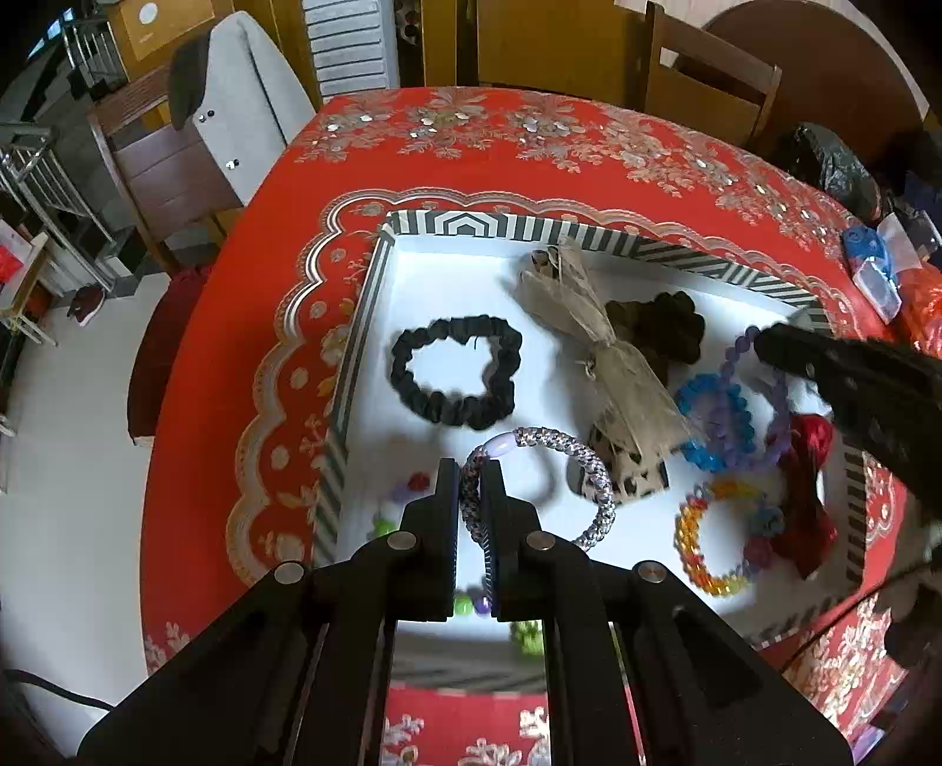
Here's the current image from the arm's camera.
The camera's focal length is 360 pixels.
The black scrunchie has a depth from the camera of 0.171 m.
The physical width of the black scrunchie comes out to 0.058 m.
